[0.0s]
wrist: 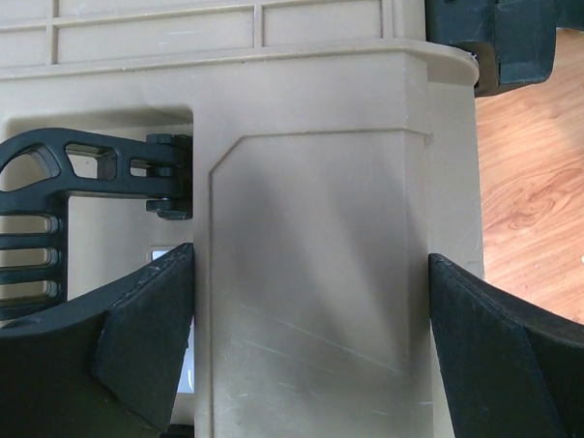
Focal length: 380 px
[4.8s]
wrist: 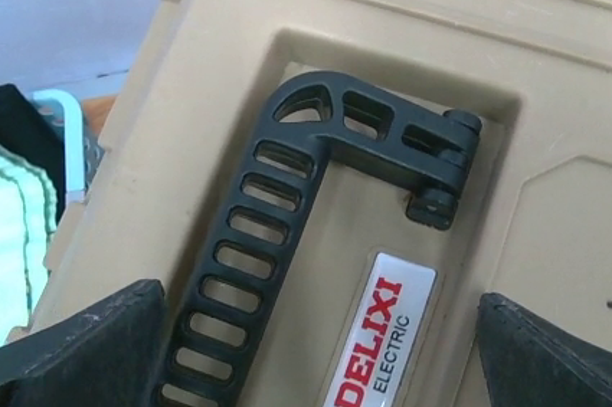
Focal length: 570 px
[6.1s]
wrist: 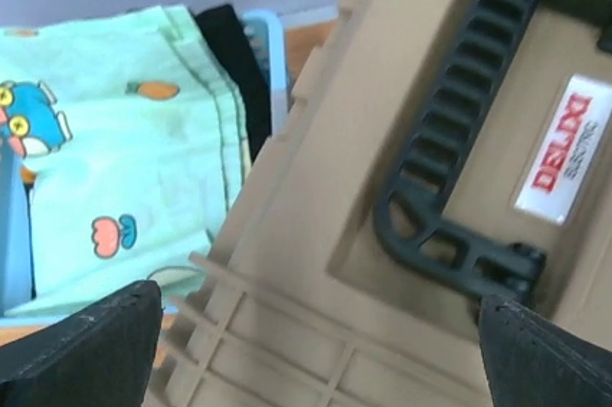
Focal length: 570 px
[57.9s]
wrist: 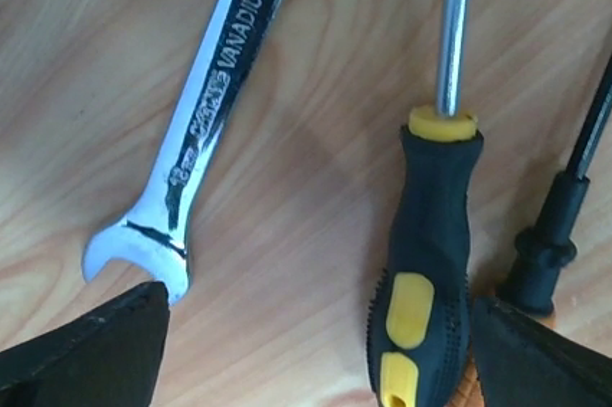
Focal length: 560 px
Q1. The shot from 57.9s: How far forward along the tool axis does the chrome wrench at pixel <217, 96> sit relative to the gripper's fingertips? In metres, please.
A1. 0.037 m.

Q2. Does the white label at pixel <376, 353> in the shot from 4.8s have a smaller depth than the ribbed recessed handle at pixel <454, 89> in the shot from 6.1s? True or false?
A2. True.

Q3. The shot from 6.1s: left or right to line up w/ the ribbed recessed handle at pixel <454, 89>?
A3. Right.

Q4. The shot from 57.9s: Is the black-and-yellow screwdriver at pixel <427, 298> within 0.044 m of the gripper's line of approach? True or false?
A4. True.

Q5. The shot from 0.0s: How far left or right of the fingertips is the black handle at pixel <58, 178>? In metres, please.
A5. Left 0.077 m.

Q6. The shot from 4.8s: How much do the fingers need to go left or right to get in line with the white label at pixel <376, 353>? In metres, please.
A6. Right 0.017 m.

